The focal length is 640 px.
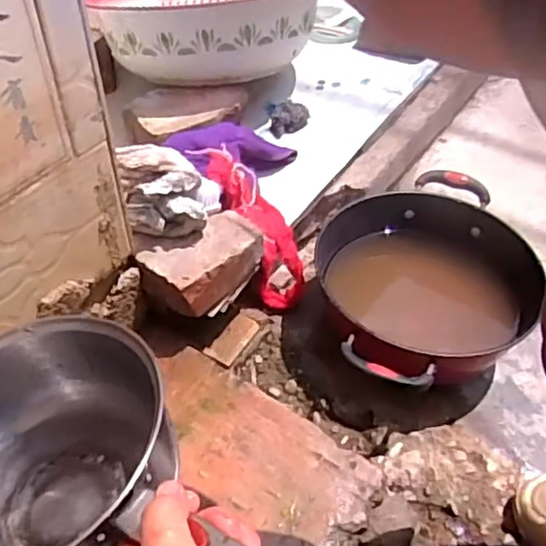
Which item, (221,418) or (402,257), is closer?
(221,418)

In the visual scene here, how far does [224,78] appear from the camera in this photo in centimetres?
87.7

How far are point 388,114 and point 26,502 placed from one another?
2.321ft

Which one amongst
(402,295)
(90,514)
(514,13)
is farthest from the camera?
(402,295)

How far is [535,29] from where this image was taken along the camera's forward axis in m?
0.271

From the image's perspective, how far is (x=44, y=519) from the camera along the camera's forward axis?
425 millimetres

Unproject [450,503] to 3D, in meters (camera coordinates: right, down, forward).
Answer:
(0.181, 0.235, 0.662)

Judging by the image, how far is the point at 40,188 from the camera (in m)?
0.546

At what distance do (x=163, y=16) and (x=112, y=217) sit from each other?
0.299 m

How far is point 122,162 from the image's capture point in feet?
2.260

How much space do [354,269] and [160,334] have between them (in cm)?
24.6

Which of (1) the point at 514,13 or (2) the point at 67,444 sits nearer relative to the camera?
(1) the point at 514,13

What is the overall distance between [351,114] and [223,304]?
414mm

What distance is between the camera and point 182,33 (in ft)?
2.634

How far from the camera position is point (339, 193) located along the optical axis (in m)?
0.842

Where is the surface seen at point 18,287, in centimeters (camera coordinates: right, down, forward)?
(-22.6, 1.2, 56.1)

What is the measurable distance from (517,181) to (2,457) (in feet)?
2.564

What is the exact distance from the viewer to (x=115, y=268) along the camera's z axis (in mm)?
671

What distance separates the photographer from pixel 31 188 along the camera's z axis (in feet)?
1.756

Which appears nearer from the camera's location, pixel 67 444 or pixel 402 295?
pixel 67 444

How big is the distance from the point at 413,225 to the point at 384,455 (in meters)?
0.288

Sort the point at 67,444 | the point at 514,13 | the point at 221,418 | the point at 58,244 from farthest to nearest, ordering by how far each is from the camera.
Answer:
the point at 221,418 → the point at 58,244 → the point at 67,444 → the point at 514,13

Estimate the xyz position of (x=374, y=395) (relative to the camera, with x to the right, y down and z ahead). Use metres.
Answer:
(0.112, 0.136, 0.717)
